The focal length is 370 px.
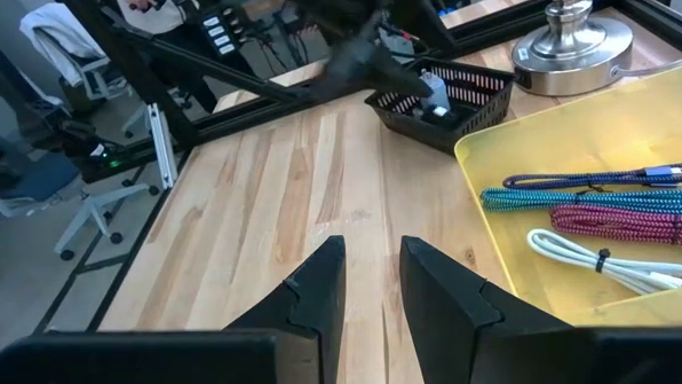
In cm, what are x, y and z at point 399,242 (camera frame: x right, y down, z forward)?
(6.0, 5.1, 38.0)

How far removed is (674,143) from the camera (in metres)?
0.34

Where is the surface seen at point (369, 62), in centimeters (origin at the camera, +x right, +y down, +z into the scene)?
(2.4, -11.0, 31.7)

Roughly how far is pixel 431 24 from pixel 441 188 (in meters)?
0.17

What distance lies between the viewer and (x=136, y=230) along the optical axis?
2.61m

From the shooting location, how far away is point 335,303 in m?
0.07

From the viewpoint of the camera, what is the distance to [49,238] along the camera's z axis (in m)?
3.04

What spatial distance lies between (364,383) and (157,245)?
39.0 centimetres

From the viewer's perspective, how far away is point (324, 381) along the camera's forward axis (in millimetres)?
63

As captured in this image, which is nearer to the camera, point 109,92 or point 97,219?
point 97,219

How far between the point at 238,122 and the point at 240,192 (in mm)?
200

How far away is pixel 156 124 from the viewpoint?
67.3cm

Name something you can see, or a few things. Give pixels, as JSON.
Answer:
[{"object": "black mesh basket", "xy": [443, 96]}]

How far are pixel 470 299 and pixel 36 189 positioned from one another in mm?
2732

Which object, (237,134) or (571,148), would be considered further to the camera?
(237,134)

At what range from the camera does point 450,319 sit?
0.07m

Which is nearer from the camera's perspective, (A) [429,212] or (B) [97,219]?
(A) [429,212]

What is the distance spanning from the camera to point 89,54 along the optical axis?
3.22 meters
